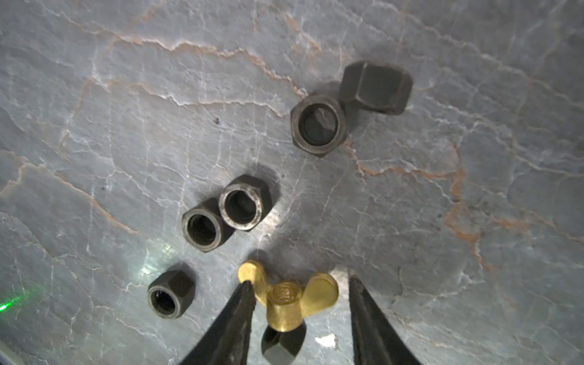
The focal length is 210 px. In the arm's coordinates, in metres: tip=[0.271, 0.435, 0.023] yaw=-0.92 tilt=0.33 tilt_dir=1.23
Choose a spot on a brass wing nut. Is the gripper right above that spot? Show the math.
Brass wing nut: pixel (286, 300)
Spot straight below the gripper: (306, 296)
Offset right in the image ≈ -0.009 m
Offset up in the image ≈ -0.001 m
Image right, in the arm's axes = (cos(yaw), sin(yaw)) = (cos(-0.92), sin(-0.92)) = (0.606, -0.796)
Image up, in the arm's axes = (-sin(yaw), cos(yaw)) = (0.796, 0.606)
Move = offset right * image right + offset up * image up = -0.009 * (0.606, -0.796) + (-0.001) * (0.796, 0.606) = (-0.006, 0.007) m
Target = tip + move = (0.271, 0.435) + (-0.006, 0.007) = (0.265, 0.442) m
Length of the move = sqrt((-0.006)^2 + 0.007^2) = 0.009 m
Lined up (within 0.02 m)? 0.009 < 0.02, so yes
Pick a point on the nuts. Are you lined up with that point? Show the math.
Nuts: pixel (240, 202)
Spot straight below the gripper: (306, 296)
Offset right in the image ≈ -0.034 m
Offset up in the image ≈ 0.037 m
Image right, in the arm's axes = (cos(yaw), sin(yaw)) = (cos(-0.92), sin(-0.92)) = (0.606, -0.796)
Image up, in the arm's axes = (-sin(yaw), cos(yaw)) = (0.796, 0.606)
Move = offset right * image right + offset up * image up = -0.034 * (0.606, -0.796) + 0.037 * (0.796, 0.606) = (0.009, 0.049) m
Target = tip + move = (0.271, 0.435) + (0.009, 0.049) = (0.280, 0.484) m
Length of the move = sqrt(0.009^2 + 0.049^2) = 0.050 m
Lined up (within 0.02 m)? 0.050 >= 0.02, so no
